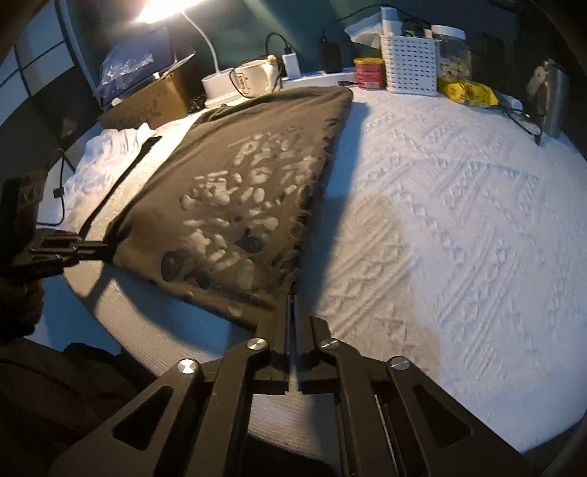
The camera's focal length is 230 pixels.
Operator: Roughly how far is the T-shirt at <235, 184> from point <447, 213> in the actual scene? (Unit: cm) Roughly is fine. Format: JSON
Robot: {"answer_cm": 19}
Operator: In this picture, how far from the camera is point <482, 204>? (Unit: cm) Roughly is fine. Format: JSON
Robot: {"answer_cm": 14}
Operator: For this image, determine the depth of point <156, 243>. (Unit: cm) Roughly is fine. Format: JSON
Robot: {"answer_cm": 17}
Operator: Tell me whether point <240, 236> is closer to the camera than the T-shirt at <235, 184>. Format: JSON
Robot: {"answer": true}
Operator: ok so point <320, 254> and point <137, 77>, which one is further away from the camera in this shot
Format: JSON
Robot: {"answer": "point <137, 77>"}
Operator: does the camera sit more than 20 cm from point <447, 213>
Format: JSON
Robot: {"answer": false}
